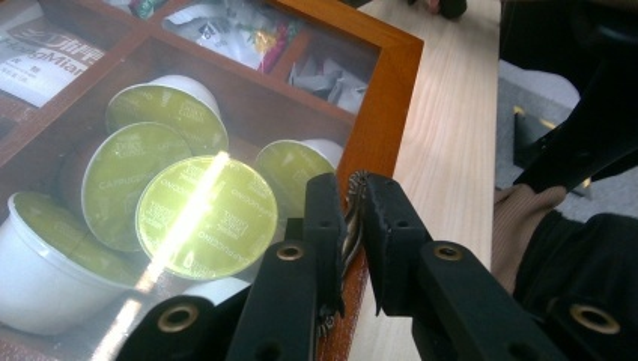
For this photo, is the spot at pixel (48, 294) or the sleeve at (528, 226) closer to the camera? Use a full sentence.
Looking at the spot at pixel (48, 294) and the sleeve at (528, 226), what sits nearer the lens is the spot at pixel (48, 294).

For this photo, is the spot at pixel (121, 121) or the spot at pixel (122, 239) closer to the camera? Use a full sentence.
Looking at the spot at pixel (121, 121) and the spot at pixel (122, 239), what sits nearer the lens is the spot at pixel (122, 239).

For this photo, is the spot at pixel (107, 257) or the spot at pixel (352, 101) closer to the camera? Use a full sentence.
Looking at the spot at pixel (107, 257) and the spot at pixel (352, 101), what sits nearer the lens is the spot at pixel (107, 257).

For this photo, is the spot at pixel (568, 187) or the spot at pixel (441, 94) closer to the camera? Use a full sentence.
Looking at the spot at pixel (568, 187) and the spot at pixel (441, 94), what sits nearer the lens is the spot at pixel (441, 94).

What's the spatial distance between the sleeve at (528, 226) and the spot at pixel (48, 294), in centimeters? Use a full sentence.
Measured in 3D, the distance from the sleeve at (528, 226) to the spot at pixel (48, 294) is 32.7 centimetres.

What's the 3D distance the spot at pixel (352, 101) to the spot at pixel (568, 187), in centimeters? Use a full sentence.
Between the spot at pixel (352, 101) and the spot at pixel (568, 187), the distance is 39.9 centimetres.

